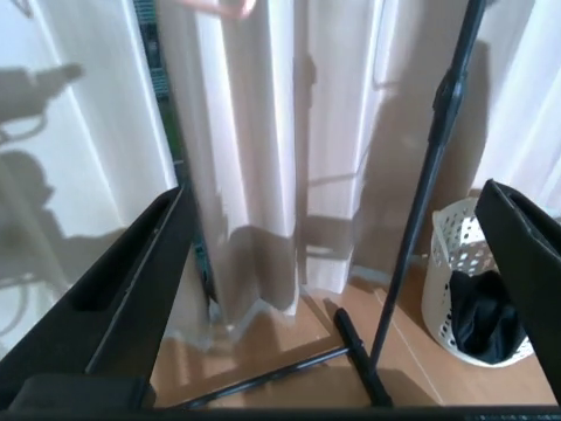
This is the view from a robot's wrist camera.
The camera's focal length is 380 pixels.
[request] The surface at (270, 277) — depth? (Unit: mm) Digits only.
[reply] 1041
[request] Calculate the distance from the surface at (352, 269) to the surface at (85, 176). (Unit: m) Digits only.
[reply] 0.83
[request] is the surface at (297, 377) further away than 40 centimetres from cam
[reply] Yes
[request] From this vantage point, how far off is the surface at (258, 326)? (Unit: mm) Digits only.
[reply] 1139
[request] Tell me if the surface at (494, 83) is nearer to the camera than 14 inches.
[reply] No
